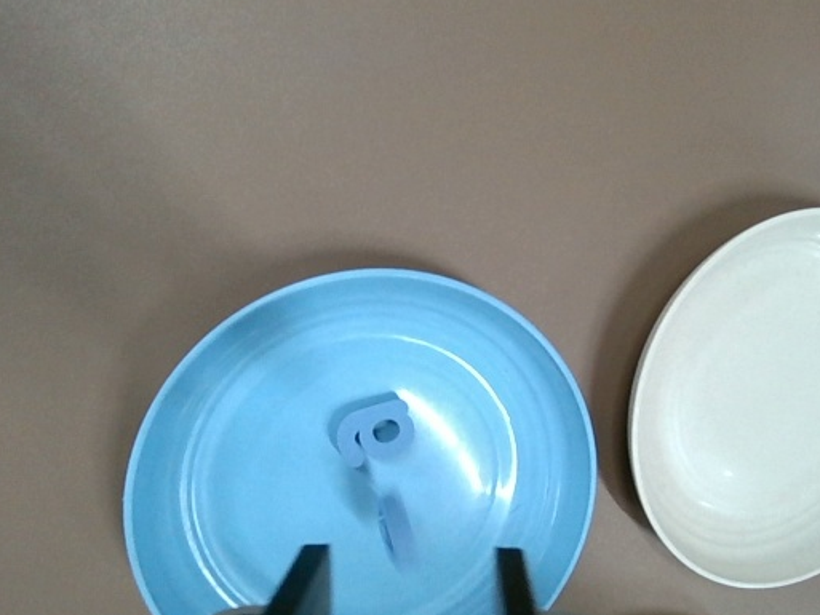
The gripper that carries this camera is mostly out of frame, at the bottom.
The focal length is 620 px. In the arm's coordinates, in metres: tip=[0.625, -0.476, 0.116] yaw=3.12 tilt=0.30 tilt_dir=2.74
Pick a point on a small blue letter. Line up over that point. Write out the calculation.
Small blue letter: pixel (371, 432)
Spot straight below the gripper: (356, 461)
Offset right in the picture: about 0.007 m
Offset up in the picture: about 0.013 m
Picture right, in the arm's axes = (cos(yaw), sin(yaw)) = (cos(3.12), sin(3.12)) = (-1.000, 0.022)
Picture up, in the arm's axes = (-sin(yaw), cos(yaw)) = (-0.022, -1.000)
Move = offset right * picture right + offset up * picture up = 0.007 * (-1.000, 0.022) + 0.013 * (-0.022, -1.000) = (-0.007, -0.013) m
Target = tip + move = (0.625, -0.476) + (-0.007, -0.013) = (0.618, -0.489) m
Length of the move = sqrt((-0.007)^2 + (-0.013)^2) = 0.015 m
Lined up before the move (within 0.02 m)? 0.015 < 0.02, so yes
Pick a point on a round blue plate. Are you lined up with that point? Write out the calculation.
Round blue plate: pixel (240, 388)
Spot straight below the gripper: (356, 461)
Offset right in the picture: about -0.045 m
Offset up in the picture: about 0.036 m
Picture right, in the arm's axes = (cos(yaw), sin(yaw)) = (cos(3.12), sin(3.12)) = (-1.000, 0.022)
Picture up, in the arm's axes = (-sin(yaw), cos(yaw)) = (-0.022, -1.000)
Move = offset right * picture right + offset up * picture up = -0.045 * (-1.000, 0.022) + 0.036 * (-0.022, -1.000) = (0.044, -0.037) m
Target = tip + move = (0.625, -0.476) + (0.044, -0.037) = (0.669, -0.513) m
Length of the move = sqrt(0.044^2 + (-0.037)^2) = 0.057 m
Lined up (within 0.02 m)? 0.057 >= 0.02, so no
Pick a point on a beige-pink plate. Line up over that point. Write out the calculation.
Beige-pink plate: pixel (798, 392)
Spot straight below the gripper: (356, 461)
Offset right in the picture: about 0.240 m
Offset up in the picture: about 0.009 m
Picture right, in the arm's axes = (cos(yaw), sin(yaw)) = (cos(3.12), sin(3.12)) = (-1.000, 0.022)
Picture up, in the arm's axes = (-sin(yaw), cos(yaw)) = (-0.022, -1.000)
Move = offset right * picture right + offset up * picture up = 0.240 * (-1.000, 0.022) + 0.009 * (-0.022, -1.000) = (-0.240, -0.004) m
Target = tip + move = (0.625, -0.476) + (-0.240, -0.004) = (0.385, -0.480) m
Length of the move = sqrt((-0.240)^2 + (-0.004)^2) = 0.240 m
Lined up before the move (within 0.02 m)? 0.240 >= 0.02, so no
